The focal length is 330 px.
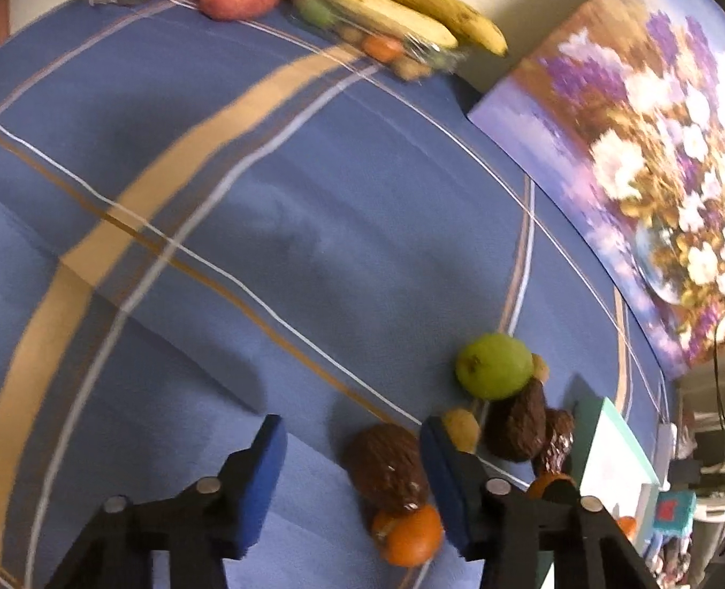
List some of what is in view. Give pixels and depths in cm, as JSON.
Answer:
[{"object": "round brown fruit", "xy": [388, 468], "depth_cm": 12.1}]

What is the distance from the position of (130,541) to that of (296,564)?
0.101 metres

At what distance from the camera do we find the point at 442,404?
0.176 m

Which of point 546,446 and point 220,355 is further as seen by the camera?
point 546,446

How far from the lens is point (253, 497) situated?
0.071 m

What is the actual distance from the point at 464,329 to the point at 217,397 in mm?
148

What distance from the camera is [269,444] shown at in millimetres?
92

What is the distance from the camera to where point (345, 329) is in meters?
0.164

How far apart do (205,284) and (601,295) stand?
398mm

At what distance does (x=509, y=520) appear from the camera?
57 millimetres

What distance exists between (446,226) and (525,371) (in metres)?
0.109

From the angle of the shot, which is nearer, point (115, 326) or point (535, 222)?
point (115, 326)

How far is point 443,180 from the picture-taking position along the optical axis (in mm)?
236

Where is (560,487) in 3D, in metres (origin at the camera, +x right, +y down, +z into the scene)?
(0.101, 0.092, 0.121)

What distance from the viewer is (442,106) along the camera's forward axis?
285 mm

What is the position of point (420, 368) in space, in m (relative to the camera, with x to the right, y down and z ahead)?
(0.032, 0.040, 0.176)

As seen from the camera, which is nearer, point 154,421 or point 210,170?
point 154,421

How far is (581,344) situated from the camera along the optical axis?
0.260 meters
